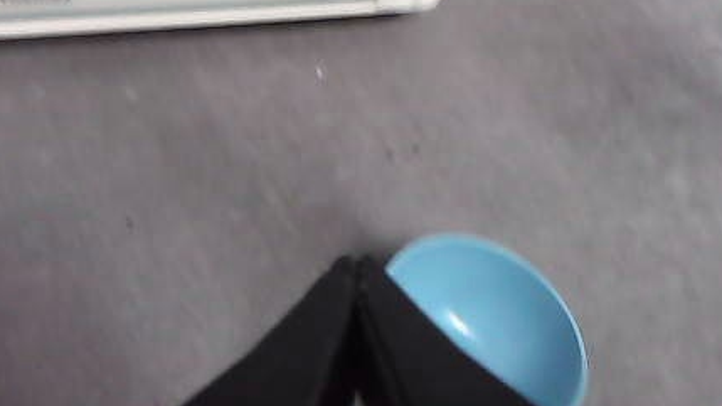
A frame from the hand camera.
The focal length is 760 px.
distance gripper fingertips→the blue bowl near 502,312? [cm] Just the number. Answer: 36.1
